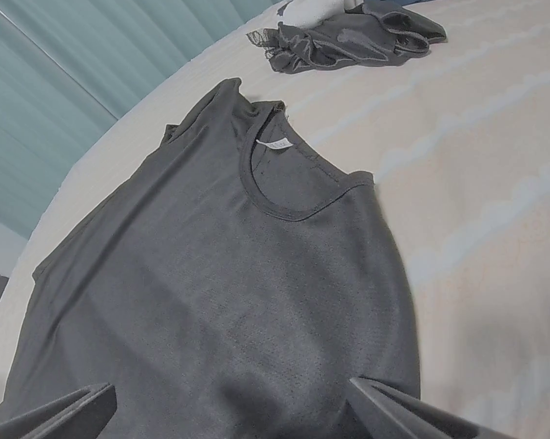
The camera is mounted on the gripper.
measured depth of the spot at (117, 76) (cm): 127
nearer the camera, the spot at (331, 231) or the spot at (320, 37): spot at (331, 231)
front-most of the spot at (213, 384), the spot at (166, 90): spot at (213, 384)
